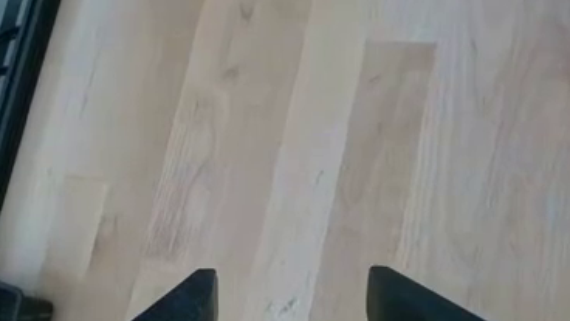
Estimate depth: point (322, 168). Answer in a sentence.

It's about 354 millimeters away.

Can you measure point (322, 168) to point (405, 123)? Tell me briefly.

About 62 millimeters, straight-line.

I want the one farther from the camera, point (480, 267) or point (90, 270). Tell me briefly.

Looks like point (90, 270).

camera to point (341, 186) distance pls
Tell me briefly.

347 millimeters from the camera.

